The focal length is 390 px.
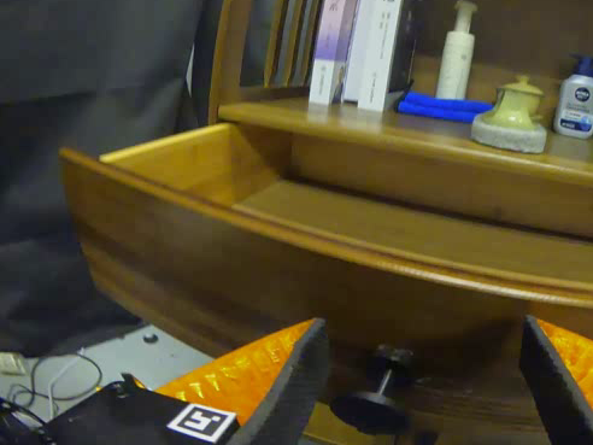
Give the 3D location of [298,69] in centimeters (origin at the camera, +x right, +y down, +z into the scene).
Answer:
(-0.8, -23.8, 51.3)

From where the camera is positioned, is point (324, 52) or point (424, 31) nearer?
point (324, 52)

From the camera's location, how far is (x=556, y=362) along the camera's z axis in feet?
0.314

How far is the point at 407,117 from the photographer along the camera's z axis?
0.442 metres

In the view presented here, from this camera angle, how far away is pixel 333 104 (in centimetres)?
48.3

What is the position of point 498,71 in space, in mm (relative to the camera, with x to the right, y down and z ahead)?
(315, -281, 534)

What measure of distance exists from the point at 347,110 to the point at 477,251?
0.797ft

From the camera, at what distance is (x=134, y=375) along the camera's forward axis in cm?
86.7

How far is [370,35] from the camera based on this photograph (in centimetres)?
43.4

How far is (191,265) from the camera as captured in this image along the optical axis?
0.725ft

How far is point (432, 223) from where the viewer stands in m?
0.420

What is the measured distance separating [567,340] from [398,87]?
0.489 m

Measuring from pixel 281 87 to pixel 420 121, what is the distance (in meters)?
0.195

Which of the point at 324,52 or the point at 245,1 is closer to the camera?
the point at 245,1

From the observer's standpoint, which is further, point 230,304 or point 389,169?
point 389,169

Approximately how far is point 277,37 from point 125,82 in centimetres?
56.4

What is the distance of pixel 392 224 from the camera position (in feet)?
1.358
